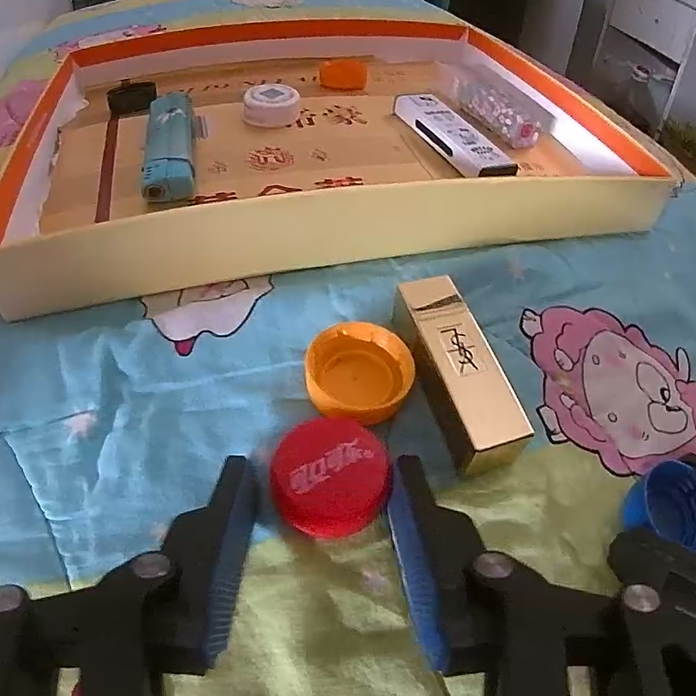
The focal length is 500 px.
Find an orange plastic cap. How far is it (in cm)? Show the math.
Location: (359, 371)
Endpoints: (305, 357), (412, 385)
Apparent size = √((412 − 305)² + (385 − 357)²) = 111 px
Actual size ≈ 3.1 cm
Depth = focal length × actual size ÷ apparent size = 500 × 3.1 ÷ 111 = 14.0 cm
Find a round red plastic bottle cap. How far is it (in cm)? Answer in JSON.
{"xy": [331, 487], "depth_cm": 11.4}
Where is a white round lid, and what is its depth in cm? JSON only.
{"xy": [271, 105], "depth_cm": 22.9}
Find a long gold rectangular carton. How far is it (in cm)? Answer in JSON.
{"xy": [463, 371], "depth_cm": 13.2}
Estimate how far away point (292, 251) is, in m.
0.166
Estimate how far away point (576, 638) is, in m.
0.062
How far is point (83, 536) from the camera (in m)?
0.112
